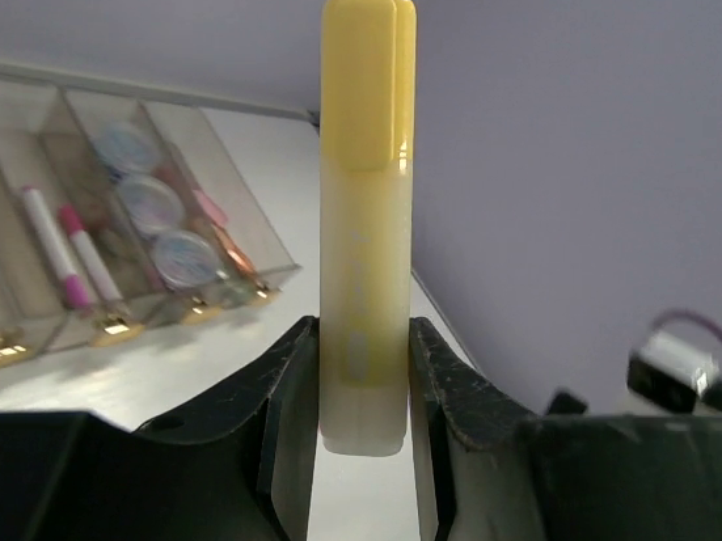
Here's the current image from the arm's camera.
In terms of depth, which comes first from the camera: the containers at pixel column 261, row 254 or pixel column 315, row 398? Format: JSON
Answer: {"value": "pixel column 315, row 398"}
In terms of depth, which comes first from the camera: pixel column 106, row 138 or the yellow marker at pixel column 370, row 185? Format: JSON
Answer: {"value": "yellow marker at pixel column 370, row 185"}
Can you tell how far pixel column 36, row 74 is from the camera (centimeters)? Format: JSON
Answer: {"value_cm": 54.5}
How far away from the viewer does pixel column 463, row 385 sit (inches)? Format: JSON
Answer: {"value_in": 3.6}
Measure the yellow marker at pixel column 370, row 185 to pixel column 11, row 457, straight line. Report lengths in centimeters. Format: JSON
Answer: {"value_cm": 10.1}
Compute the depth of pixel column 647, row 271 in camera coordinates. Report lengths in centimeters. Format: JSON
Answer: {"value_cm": 70.5}
